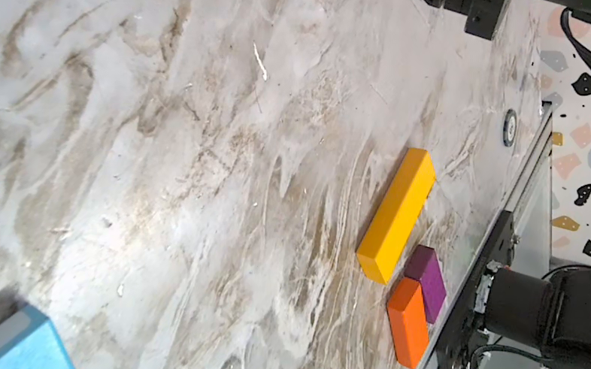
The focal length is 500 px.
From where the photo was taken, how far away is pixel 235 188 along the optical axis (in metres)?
0.237

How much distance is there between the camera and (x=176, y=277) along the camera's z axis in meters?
0.220

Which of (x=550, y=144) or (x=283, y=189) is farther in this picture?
(x=550, y=144)

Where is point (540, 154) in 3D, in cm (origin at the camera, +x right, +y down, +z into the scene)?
(34.0, -4.2, 70.7)

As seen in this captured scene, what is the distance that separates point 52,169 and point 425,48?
285mm

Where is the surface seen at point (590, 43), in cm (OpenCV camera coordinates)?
(38.2, -17.3, 64.1)

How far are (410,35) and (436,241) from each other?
0.177 meters

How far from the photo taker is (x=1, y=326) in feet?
0.532

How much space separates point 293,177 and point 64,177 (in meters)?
0.126

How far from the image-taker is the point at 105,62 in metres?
0.173

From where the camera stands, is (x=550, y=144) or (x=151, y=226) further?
(x=550, y=144)

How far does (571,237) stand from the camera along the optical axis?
0.822 m

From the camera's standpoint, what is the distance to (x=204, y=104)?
0.694 feet

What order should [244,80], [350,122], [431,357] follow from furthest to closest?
[431,357], [350,122], [244,80]

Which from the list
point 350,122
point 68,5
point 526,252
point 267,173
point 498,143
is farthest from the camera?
point 526,252

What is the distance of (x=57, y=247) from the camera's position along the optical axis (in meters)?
0.175

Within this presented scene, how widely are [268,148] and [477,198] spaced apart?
1.092 ft

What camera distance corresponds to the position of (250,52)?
0.227 meters

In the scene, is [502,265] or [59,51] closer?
[59,51]

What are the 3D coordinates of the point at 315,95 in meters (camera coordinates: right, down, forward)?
(0.011, -0.046, 0.273)

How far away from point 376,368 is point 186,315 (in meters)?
0.206

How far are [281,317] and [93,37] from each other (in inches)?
6.82

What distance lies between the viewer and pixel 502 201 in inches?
23.32
